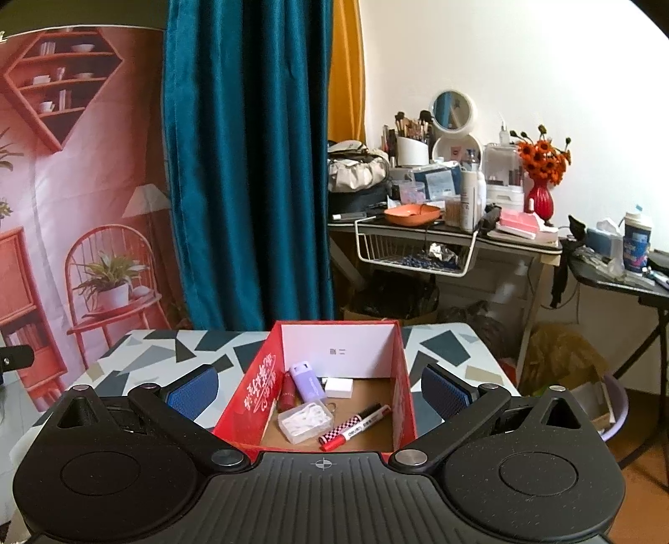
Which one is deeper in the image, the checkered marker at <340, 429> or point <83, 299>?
Point <83, 299>
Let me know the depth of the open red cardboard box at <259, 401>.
45.0 centimeters
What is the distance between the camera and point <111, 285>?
103.1 centimeters
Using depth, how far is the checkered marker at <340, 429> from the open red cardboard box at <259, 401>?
13.2 centimeters
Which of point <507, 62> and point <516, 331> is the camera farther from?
Point <516, 331>
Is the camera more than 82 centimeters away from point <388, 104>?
Yes
